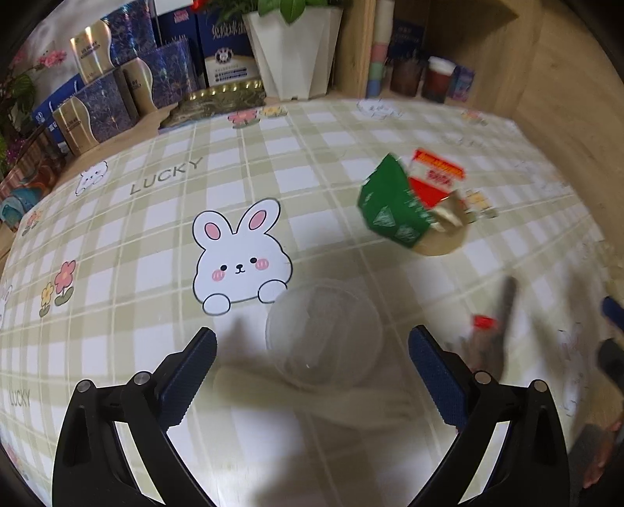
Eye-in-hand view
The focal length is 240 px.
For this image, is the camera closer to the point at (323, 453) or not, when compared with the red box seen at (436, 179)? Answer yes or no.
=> yes
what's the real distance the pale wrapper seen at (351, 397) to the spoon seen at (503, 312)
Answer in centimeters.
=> It comes to 13.6 centimeters.
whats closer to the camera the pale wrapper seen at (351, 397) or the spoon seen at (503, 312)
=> the pale wrapper
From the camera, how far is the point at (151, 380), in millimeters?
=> Roughly 62 millimeters from the viewpoint.
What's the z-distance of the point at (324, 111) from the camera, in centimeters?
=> It's roughly 29.3 centimeters from the lens.
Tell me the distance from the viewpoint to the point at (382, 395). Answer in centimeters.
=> 11.7 centimeters.
